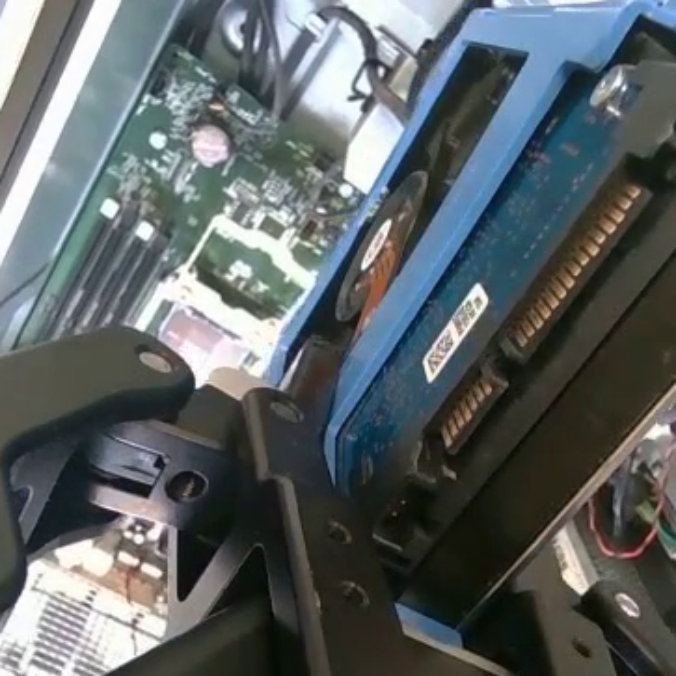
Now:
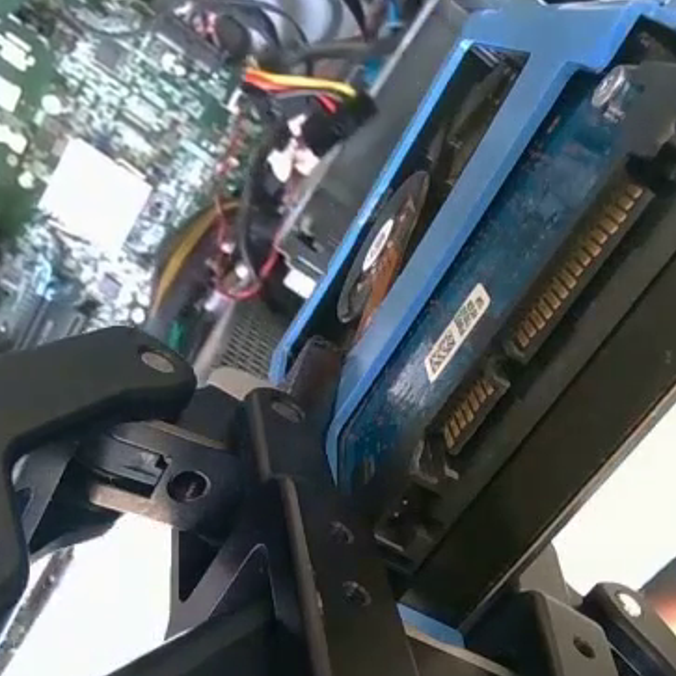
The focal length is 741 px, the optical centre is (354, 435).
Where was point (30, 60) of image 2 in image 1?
hidden
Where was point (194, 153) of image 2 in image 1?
hidden
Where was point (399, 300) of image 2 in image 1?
moved
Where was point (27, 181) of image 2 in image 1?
hidden
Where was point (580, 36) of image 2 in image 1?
moved
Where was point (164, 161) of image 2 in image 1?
hidden
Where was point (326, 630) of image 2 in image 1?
on the gripper
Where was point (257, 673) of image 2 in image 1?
on the gripper
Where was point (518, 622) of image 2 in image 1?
on the gripper
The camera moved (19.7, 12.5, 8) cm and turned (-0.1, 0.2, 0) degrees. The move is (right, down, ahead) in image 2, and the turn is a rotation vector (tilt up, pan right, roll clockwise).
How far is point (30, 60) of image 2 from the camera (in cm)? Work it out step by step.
Same point in image 1: hidden, so can't triangulate
Depth by eye ≈ 36.2 cm
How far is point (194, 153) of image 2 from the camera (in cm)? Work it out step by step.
Same point in image 1: hidden, so can't triangulate
Depth by eye ≈ 38.4 cm
